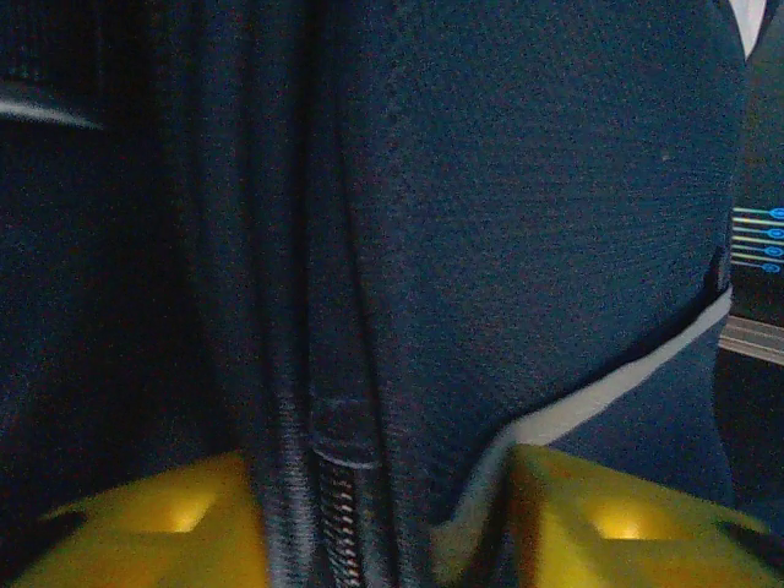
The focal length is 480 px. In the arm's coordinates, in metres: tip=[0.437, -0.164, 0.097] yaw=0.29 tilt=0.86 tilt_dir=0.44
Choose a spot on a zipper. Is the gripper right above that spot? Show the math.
Zipper: at (338, 516)
Where the gripper would land: (398, 468)
Error right in the image ≈ -0.020 m
Error up in the image ≈ 0.007 m, after correcting for the viewing angle (in raw pixels, the point is below the landing spot)
Image right, in the arm's axes = (cos(yaw), sin(yaw)) = (cos(0.29), sin(0.29)) = (0.958, 0.286)
Image up, in the arm's axes = (-sin(yaw), cos(yaw)) = (-0.286, 0.958)
Move = error right × image right + error up × image up = -0.020 × (0.958, 0.286) + 0.007 × (-0.286, 0.958) = (-0.021, 0.001) m
Target = tip + move = (0.437, -0.164) + (-0.021, 0.001) = (0.416, -0.163) m
Length of the move = √((-0.021)² + 0.001²) = 0.021 m
Lined up (within 0.02 m)? 0.021 ≥ 0.02, so no
